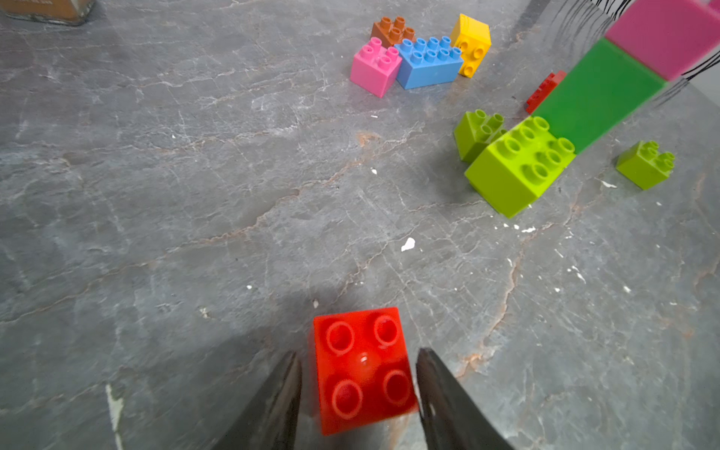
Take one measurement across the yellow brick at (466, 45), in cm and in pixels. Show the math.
Physical span ~ 3.6 cm
Opposite edges: (450, 38), (485, 54)
Span in pixels = sqrt((485 - 450)**2 + (54 - 38)**2) = 38 px
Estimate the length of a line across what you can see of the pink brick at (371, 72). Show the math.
Physical span ~ 3.6 cm
Opposite edges: (363, 87), (386, 48)
Span in pixels = sqrt((386 - 363)**2 + (87 - 48)**2) = 45 px
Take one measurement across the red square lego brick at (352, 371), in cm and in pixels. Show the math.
Physical span ~ 3.0 cm
Opposite edges: (317, 376), (409, 365)
Span in pixels = sqrt((409 - 317)**2 + (376 - 365)**2) = 93 px
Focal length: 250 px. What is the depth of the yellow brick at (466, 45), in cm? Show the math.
Distance from the camera = focal length * physical span / span in pixels = 250 * 3.6 / 38 = 23.7 cm
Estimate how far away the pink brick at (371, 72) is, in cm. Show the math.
Distance from the camera = focal length * physical span / span in pixels = 250 * 3.6 / 45 = 20.0 cm
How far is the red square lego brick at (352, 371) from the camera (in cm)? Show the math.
Distance from the camera = focal length * physical span / span in pixels = 250 * 3.0 / 93 = 8.1 cm
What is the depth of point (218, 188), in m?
0.142
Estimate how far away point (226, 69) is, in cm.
18.6
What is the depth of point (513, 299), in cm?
15.4
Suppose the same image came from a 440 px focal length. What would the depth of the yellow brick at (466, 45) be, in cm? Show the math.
Distance from the camera = focal length * physical span / span in pixels = 440 * 3.6 / 38 = 41.7 cm
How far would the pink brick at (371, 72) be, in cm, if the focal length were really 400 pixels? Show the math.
Distance from the camera = focal length * physical span / span in pixels = 400 * 3.6 / 45 = 32.0 cm
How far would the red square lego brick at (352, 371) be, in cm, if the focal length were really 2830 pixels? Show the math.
Distance from the camera = focal length * physical span / span in pixels = 2830 * 3.0 / 93 = 91.3 cm
